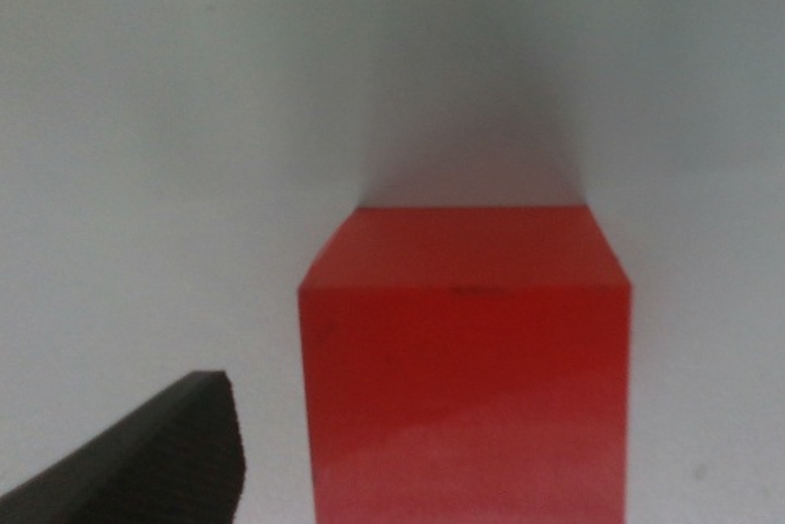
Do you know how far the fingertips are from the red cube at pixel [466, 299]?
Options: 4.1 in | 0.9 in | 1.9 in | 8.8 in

0.9 in

